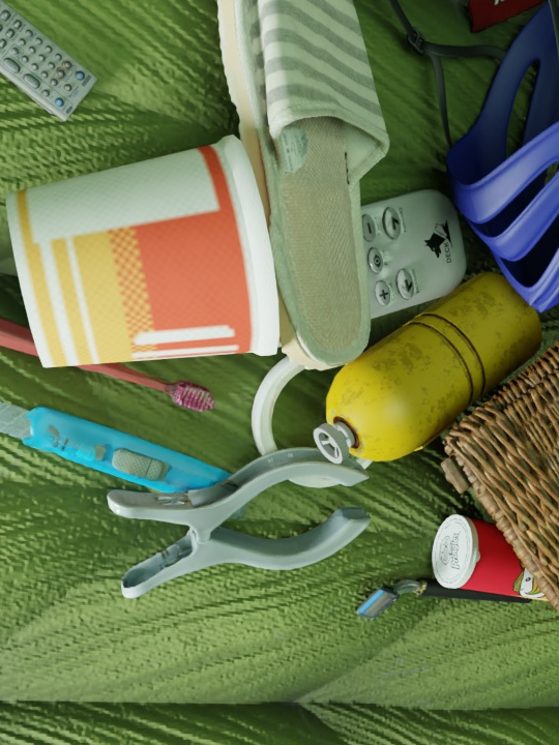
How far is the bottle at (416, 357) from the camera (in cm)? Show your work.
Opposite edges: (319, 452), (529, 304)
Real span ≈ 16.6 cm
Span in pixels = √((529 − 319)² + (452 − 304)²) = 257 px
Focal length ≈ 950 px
Distance = focal length × real span ÷ span in pixels = 950 × 16.6 ÷ 257 = 61.4 cm
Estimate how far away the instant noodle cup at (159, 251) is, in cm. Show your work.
Opposite edges: (21, 295), (269, 240)
Real span ≈ 13.9 cm
Span in pixels = √((269 − 21)² + (295 − 240)²) = 254 px
Distance = focal length × real span ÷ span in pixels = 950 × 13.9 ÷ 254 = 52.0 cm
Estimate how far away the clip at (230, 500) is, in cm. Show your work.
Opposite edges: (114, 513), (363, 468)
Real span ≈ 16.2 cm
Span in pixels = √((363 − 114)² + (513 − 468)²) = 253 px
Distance = focal length × real span ÷ span in pixels = 950 × 16.2 ÷ 253 = 60.8 cm
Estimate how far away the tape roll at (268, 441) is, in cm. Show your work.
Opposite edges: (282, 358), (321, 488)
Real span ≈ 9.1 cm
Span in pixels = √((321 − 282)² + (488 − 358)²) = 136 px
Distance = focal length × real span ÷ span in pixels = 950 × 9.1 ÷ 136 = 63.6 cm
